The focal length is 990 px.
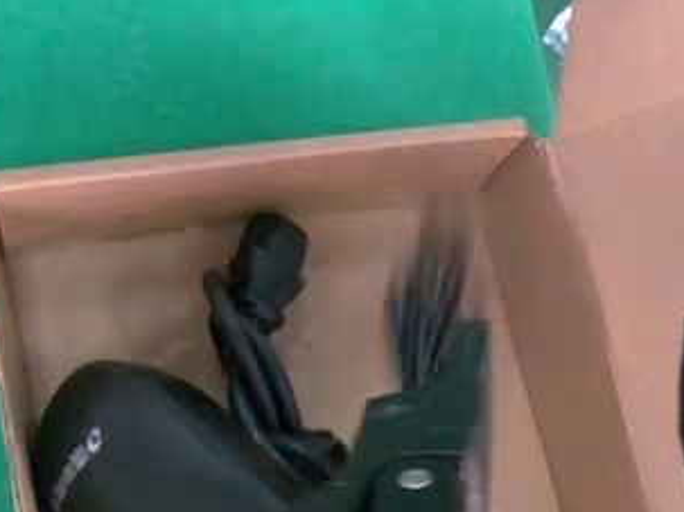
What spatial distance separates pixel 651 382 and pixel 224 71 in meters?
0.20

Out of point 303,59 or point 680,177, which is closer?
point 680,177

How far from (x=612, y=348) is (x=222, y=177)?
13.6cm

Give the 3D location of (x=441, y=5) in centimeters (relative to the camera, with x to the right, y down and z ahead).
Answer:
(4.4, -10.8, 43.7)

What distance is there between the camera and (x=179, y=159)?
1.045 feet

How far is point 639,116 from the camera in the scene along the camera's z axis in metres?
0.31

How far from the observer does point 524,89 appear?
0.44 metres

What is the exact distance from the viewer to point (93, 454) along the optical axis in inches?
11.55

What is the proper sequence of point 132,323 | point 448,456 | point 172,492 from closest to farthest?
1. point 448,456
2. point 172,492
3. point 132,323

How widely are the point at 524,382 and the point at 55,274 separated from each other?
166mm

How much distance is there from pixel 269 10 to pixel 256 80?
3.2cm

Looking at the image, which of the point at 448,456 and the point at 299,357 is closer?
the point at 448,456

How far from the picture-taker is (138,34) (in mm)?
389

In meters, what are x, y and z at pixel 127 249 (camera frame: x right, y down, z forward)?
(-0.071, -0.001, 0.356)

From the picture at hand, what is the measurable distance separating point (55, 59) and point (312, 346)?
0.439ft

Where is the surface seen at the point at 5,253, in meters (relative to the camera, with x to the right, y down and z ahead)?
(-0.105, 0.000, 0.342)

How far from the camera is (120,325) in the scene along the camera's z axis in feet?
1.14

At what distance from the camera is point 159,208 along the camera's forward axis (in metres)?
0.34

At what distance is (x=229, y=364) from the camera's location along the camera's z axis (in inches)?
13.20

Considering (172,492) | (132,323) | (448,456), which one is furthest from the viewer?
(132,323)

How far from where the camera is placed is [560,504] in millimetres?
348

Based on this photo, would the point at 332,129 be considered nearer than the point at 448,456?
No

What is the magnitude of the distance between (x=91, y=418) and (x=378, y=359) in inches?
4.21
